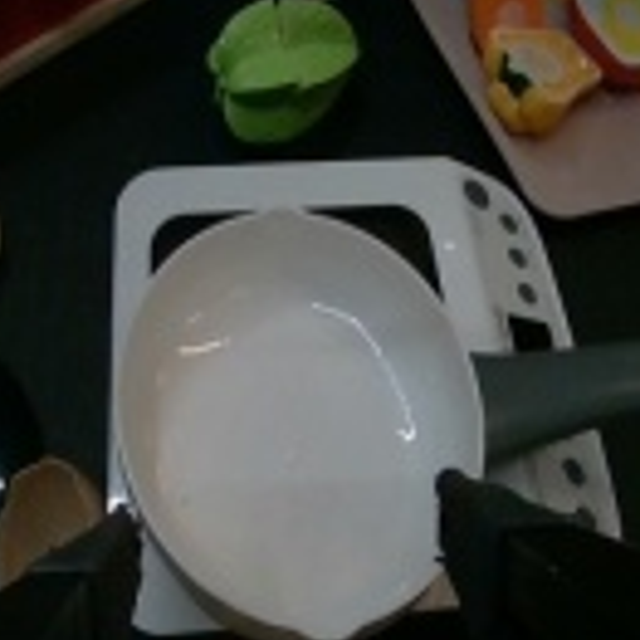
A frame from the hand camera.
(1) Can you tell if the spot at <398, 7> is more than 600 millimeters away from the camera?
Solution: no
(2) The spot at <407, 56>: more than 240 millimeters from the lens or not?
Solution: yes
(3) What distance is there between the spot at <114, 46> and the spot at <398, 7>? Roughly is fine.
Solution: 152 millimeters
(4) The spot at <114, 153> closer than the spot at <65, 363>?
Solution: no
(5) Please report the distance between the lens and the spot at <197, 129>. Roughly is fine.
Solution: 372 millimeters
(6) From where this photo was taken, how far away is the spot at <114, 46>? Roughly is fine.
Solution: 395 millimeters
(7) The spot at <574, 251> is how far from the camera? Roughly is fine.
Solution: 360 millimeters
